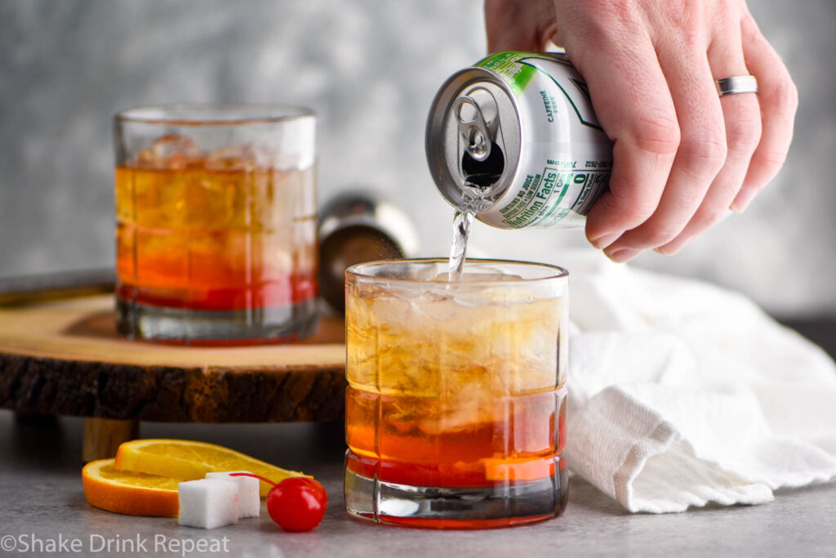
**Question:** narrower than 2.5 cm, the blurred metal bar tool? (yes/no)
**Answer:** No.

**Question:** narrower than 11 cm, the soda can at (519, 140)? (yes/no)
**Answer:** Yes.

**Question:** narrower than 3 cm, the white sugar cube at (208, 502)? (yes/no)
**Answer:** Yes.

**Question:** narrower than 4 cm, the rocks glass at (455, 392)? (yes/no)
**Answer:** No.

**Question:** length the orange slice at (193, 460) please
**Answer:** 7.4 cm.

